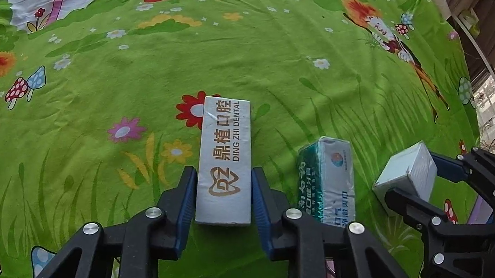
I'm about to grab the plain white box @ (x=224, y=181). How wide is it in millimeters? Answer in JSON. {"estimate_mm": 29}
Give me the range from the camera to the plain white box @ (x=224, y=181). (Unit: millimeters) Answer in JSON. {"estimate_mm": 112}
